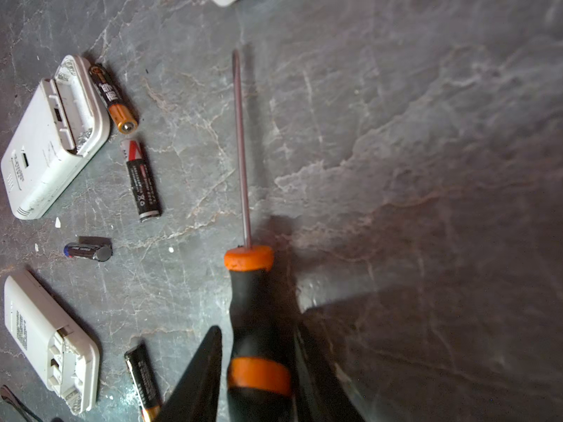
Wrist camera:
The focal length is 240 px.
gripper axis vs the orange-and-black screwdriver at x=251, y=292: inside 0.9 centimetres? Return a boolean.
False
